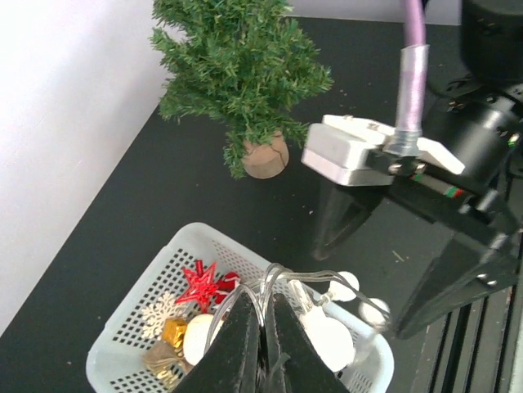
- Tell me the width of the gold gift in the real world. Measure in centimeters.
- 3.7 cm
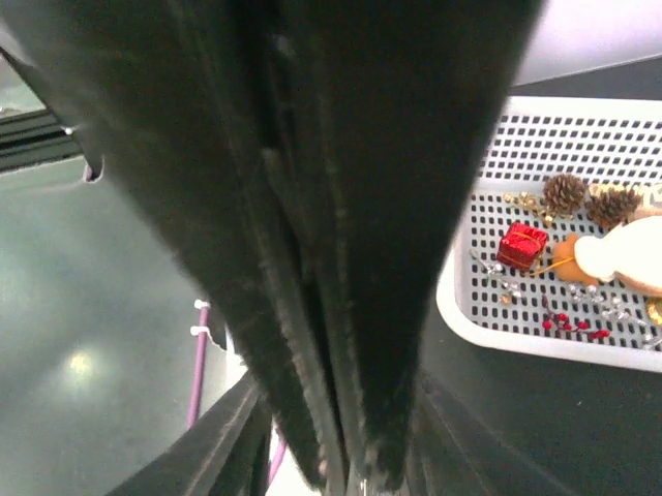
- Tell me the width of the red gift box in the real world. Measure in centimeters.
- 4.0 cm
